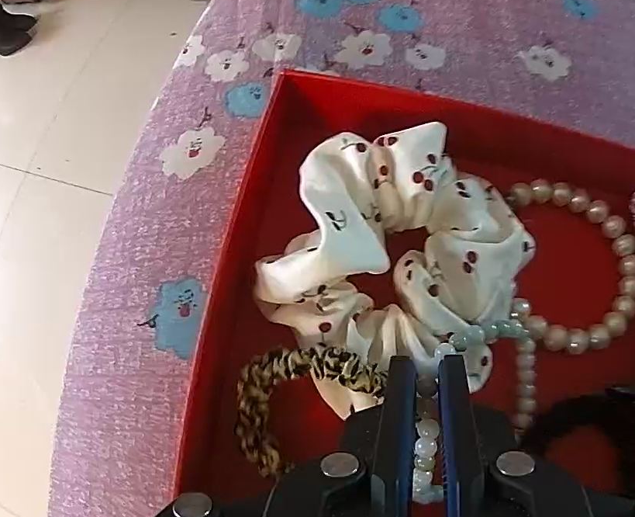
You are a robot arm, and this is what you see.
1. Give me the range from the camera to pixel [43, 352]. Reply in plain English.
Depth: 963 millimetres.
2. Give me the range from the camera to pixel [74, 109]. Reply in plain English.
Depth: 1146 millimetres.
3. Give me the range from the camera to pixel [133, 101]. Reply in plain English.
Depth: 1135 millimetres.
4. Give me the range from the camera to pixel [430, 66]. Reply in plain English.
Depth: 200 millimetres.
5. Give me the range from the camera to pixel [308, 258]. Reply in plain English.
Depth: 132 millimetres.
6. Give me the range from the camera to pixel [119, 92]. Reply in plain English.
Depth: 1148 millimetres.
